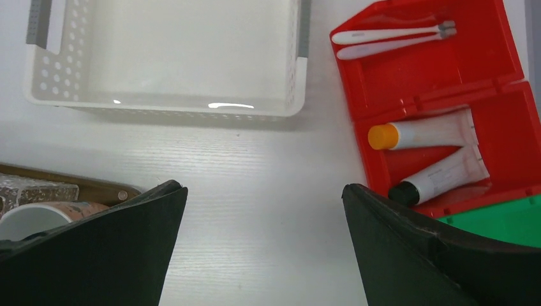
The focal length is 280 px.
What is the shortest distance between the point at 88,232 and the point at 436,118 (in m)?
0.367

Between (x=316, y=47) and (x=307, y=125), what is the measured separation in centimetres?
11.0

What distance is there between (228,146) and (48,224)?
203 mm

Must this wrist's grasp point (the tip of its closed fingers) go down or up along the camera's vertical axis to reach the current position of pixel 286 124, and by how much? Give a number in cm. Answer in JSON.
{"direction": "up", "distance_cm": 5.4}

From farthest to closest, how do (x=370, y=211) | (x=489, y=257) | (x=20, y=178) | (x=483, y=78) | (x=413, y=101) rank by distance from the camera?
(x=483, y=78), (x=20, y=178), (x=413, y=101), (x=370, y=211), (x=489, y=257)

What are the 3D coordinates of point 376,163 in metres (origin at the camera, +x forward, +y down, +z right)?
(0.327, 0.014, 0.128)

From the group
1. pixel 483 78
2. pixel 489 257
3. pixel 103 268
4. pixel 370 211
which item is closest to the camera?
pixel 489 257

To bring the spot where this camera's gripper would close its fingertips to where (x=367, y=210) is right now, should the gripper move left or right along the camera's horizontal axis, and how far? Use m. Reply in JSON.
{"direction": "right", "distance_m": 0.044}

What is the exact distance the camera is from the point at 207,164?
14.31 inches

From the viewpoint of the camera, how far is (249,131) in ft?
1.203

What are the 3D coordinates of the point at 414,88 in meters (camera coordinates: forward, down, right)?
(0.372, -0.085, 0.198)

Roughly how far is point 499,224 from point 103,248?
452mm

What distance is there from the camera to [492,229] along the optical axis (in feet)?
1.168

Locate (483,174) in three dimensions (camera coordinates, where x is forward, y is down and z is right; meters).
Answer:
(0.354, 0.030, 0.280)

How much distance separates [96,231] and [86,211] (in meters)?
0.224

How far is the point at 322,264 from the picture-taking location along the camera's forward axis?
1.167ft

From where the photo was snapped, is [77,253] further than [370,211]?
No

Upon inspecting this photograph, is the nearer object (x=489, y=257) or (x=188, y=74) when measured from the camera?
(x=489, y=257)

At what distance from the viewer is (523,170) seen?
311 millimetres

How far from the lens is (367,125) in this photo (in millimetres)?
328

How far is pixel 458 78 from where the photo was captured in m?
0.372

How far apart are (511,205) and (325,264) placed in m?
0.214

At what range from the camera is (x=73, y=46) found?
0.339 meters

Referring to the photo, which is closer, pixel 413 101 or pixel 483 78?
pixel 413 101

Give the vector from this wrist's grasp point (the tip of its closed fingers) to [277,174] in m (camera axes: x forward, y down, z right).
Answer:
(0.214, 0.012, 0.014)

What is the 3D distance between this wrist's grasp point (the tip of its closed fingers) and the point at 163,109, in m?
0.187

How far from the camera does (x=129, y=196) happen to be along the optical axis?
333 mm
